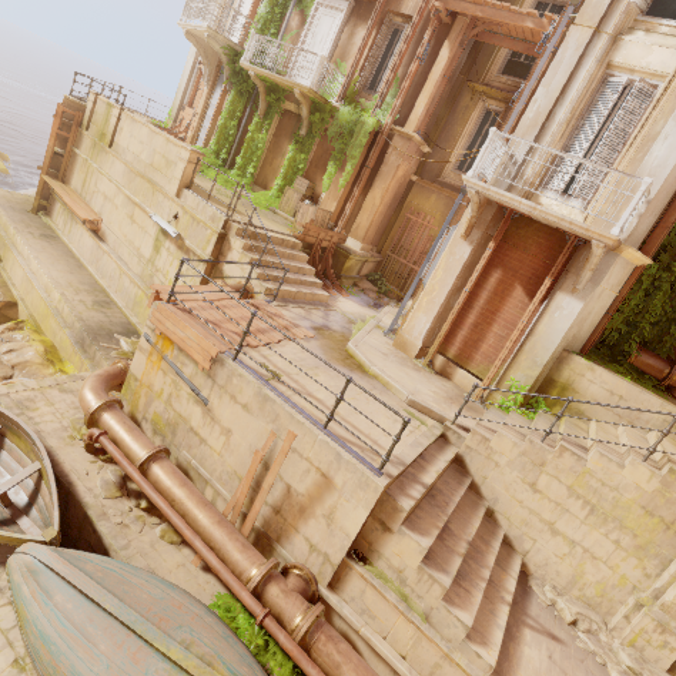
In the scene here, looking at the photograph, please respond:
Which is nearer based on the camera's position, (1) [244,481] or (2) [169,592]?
(2) [169,592]

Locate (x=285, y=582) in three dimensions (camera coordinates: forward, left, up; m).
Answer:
(7.08, 0.79, -3.63)

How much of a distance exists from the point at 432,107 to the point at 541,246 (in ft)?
25.0

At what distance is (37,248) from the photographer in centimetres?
1606

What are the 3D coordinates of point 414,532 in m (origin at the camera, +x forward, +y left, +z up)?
(6.78, -1.08, -2.76)

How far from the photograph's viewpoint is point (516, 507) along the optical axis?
8798 mm

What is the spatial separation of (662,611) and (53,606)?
896cm

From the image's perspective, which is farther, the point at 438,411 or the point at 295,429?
the point at 438,411

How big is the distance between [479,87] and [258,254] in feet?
33.7

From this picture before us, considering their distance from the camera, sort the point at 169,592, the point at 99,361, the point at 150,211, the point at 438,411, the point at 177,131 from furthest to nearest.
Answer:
1. the point at 177,131
2. the point at 150,211
3. the point at 99,361
4. the point at 438,411
5. the point at 169,592

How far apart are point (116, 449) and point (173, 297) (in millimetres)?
2994

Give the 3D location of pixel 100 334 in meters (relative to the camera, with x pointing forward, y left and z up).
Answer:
(13.03, 6.89, 0.14)

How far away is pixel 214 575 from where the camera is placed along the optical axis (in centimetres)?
811

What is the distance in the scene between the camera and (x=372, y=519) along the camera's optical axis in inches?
274

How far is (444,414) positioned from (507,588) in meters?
3.09

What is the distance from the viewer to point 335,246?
16050 millimetres

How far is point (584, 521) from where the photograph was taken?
27.2 feet

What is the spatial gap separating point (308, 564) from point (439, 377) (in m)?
5.86

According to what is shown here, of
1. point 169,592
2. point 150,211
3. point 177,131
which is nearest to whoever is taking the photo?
point 169,592

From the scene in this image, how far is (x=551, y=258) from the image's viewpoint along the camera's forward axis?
10514mm

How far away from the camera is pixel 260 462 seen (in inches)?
298

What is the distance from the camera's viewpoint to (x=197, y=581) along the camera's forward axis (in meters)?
7.88
